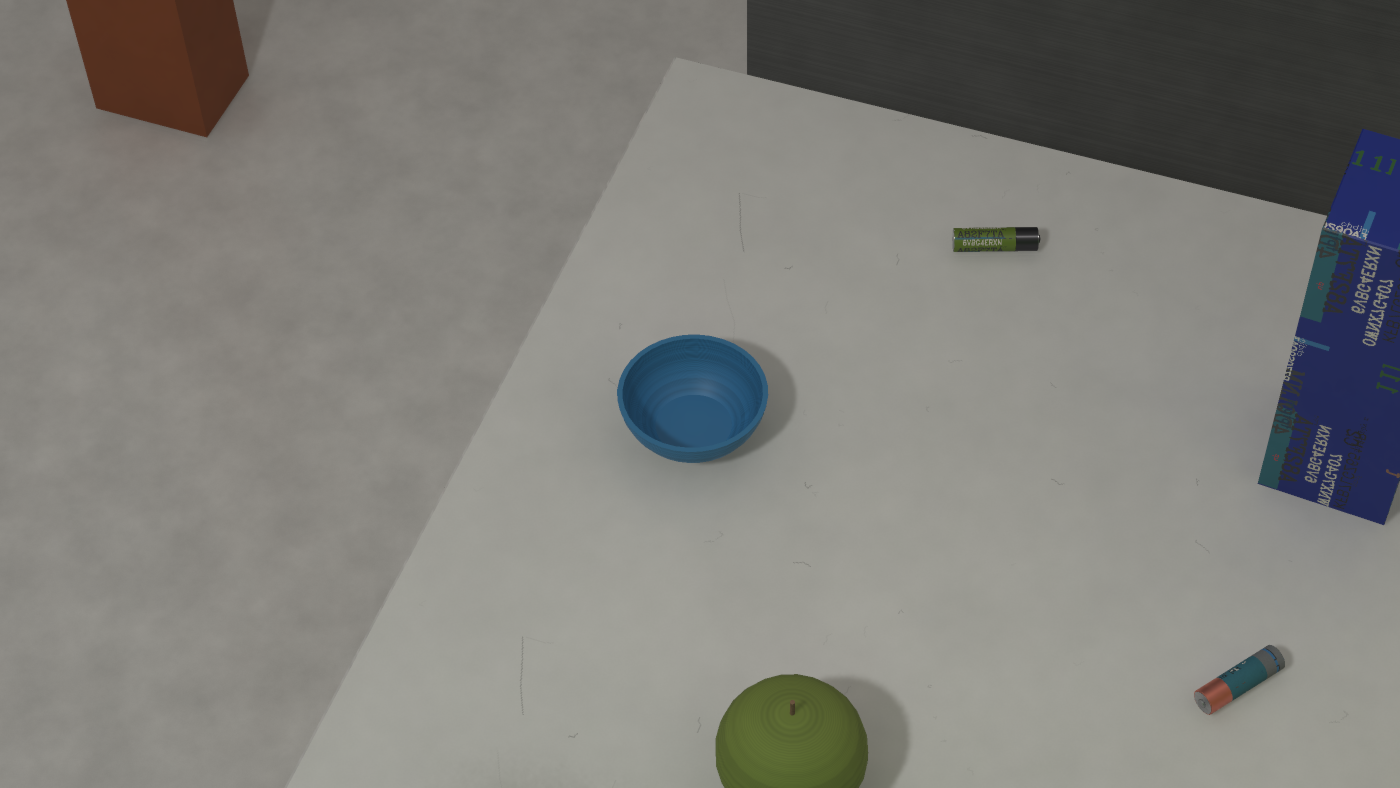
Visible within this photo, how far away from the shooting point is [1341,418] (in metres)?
1.345

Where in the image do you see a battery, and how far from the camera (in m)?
[995,239], 1.514 m

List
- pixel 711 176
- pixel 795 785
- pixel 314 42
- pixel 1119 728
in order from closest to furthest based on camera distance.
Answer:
pixel 795 785 → pixel 1119 728 → pixel 711 176 → pixel 314 42

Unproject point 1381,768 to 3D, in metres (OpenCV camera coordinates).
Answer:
(0.345, 0.190, 1.299)

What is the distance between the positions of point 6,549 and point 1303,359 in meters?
1.414

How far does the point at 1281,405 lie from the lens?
1.358m

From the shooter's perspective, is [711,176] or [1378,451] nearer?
[1378,451]

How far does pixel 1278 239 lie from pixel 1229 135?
0.775 ft

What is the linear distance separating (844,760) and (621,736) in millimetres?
134

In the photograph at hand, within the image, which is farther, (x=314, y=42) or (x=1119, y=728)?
(x=314, y=42)

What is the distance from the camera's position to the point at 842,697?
4.146 feet

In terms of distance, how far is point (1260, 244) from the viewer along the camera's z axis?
1.525m

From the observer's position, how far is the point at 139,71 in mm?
2643

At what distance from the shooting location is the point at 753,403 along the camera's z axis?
1.433 meters

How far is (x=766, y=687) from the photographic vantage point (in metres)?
1.260

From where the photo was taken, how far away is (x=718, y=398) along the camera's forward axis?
1.451 m

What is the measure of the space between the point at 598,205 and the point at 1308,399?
44.9cm

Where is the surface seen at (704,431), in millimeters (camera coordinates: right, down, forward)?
(3, 21, 1438)
